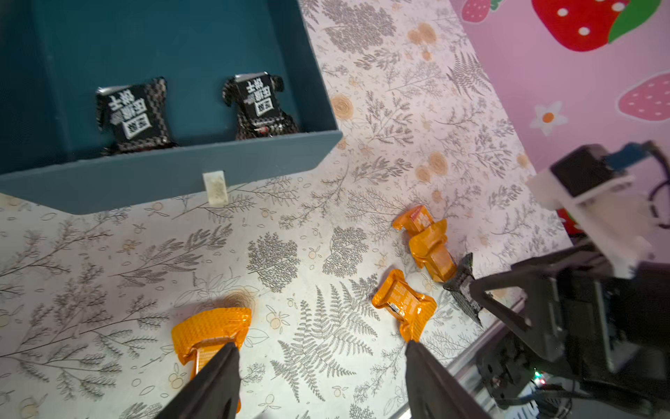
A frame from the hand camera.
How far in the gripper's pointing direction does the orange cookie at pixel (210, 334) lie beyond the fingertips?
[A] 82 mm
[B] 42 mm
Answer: A
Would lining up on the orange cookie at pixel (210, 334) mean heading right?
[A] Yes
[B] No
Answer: B
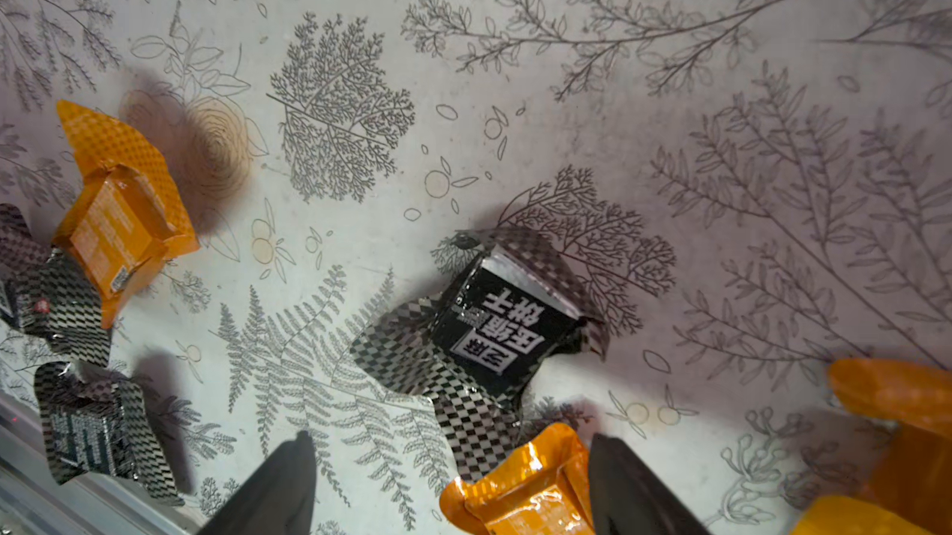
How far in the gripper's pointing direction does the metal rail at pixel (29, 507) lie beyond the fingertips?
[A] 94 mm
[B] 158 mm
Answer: A
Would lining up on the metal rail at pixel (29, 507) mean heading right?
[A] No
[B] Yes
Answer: A
